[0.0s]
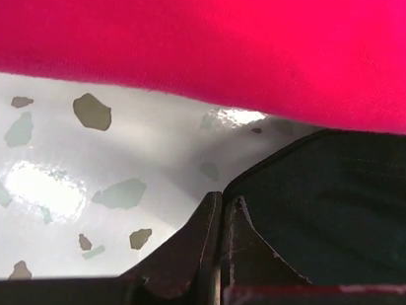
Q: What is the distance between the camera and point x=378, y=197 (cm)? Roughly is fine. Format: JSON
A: {"estimate_cm": 20}
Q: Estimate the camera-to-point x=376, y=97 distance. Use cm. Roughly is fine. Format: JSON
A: {"estimate_cm": 9}
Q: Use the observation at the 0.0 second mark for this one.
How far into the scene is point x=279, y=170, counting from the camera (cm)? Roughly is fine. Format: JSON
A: {"estimate_cm": 19}
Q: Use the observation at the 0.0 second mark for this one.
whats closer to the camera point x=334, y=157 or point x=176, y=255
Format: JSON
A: {"estimate": "point x=176, y=255"}
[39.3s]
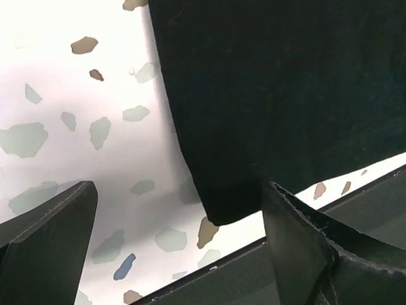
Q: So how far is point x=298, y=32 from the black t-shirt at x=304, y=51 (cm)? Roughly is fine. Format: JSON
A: {"estimate_cm": 1}
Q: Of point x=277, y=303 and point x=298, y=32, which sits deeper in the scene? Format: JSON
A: {"estimate": "point x=277, y=303"}
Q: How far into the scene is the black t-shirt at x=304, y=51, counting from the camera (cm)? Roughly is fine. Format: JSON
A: {"estimate_cm": 16}
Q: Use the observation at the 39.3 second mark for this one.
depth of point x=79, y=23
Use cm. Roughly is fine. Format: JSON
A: {"estimate_cm": 13}
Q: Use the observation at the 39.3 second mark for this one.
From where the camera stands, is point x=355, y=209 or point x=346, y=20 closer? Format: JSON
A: {"estimate": "point x=346, y=20"}
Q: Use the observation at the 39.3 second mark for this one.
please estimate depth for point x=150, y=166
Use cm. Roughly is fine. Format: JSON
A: {"estimate_cm": 16}
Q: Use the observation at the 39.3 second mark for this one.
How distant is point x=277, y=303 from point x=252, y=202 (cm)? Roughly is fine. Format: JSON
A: {"estimate_cm": 8}
